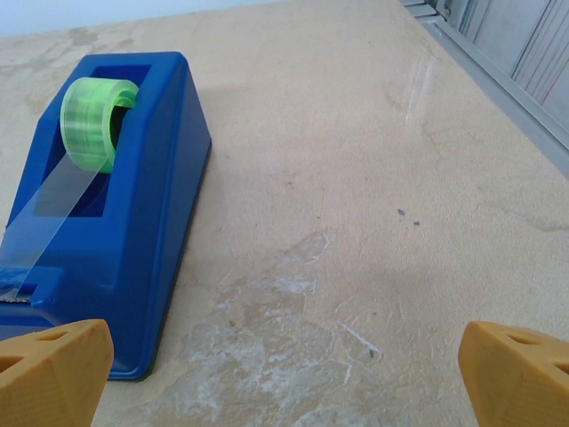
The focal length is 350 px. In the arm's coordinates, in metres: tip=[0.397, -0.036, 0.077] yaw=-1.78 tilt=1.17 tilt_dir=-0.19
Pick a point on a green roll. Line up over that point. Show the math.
Green roll: pixel (92, 100)
Going straight down, the gripper lands at: (291, 395)
Offset right in the image ≈ -0.080 m
Offset up in the image ≈ 0.091 m
Image right, in the arm's axes = (cos(yaw), sin(yaw)) = (cos(-1.78), sin(-1.78)) = (-0.208, -0.978)
Image up, in the arm's axes = (-sin(yaw), cos(yaw)) = (0.978, -0.208)
Move = offset right × image right + offset up × image up = -0.080 × (-0.208, -0.978) + 0.091 × (0.978, -0.208) = (0.106, 0.059) m
Target = tip + move = (0.397, -0.036) + (0.106, 0.059) = (0.503, 0.023) m
Distance to move = √(0.106² + 0.059²) = 0.121 m
Lined up before the move (within 0.02 m)? 0.121 ≥ 0.02, so no
